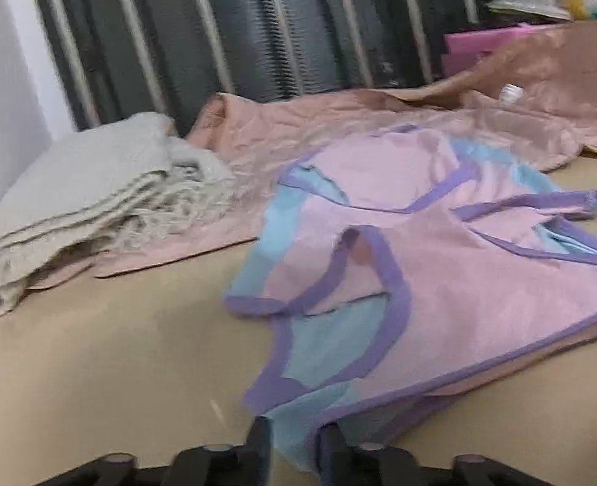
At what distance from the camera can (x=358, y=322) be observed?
230 mm

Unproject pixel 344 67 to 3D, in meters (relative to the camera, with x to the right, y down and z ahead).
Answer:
(0.094, -0.365, 0.904)

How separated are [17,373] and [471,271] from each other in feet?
1.056

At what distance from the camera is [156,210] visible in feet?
1.509

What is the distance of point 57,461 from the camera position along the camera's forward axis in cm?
19.1

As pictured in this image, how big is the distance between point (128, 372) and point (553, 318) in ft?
0.762

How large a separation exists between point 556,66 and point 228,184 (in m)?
0.503

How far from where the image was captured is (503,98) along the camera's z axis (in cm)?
55.2

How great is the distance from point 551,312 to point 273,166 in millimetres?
472

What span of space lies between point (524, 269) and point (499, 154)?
0.698 ft

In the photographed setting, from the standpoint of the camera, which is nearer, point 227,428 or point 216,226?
point 227,428

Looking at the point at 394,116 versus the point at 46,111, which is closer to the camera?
the point at 394,116

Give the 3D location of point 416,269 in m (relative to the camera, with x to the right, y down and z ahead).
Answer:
(0.065, 0.014, 0.246)

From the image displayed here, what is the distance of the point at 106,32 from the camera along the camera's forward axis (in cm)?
81.2

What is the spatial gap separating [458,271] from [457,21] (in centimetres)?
84.2

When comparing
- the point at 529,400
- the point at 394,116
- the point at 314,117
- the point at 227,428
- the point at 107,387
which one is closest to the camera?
the point at 529,400

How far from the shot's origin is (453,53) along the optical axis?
83.6cm

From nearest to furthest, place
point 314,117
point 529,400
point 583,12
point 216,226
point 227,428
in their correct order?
point 529,400
point 227,428
point 216,226
point 583,12
point 314,117

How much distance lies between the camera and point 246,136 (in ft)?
2.705

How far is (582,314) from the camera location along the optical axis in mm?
181

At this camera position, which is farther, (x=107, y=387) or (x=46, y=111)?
(x=46, y=111)

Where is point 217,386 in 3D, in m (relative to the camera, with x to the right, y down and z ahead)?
(-0.040, 0.070, 0.218)

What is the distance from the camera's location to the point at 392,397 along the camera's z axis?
0.528 feet
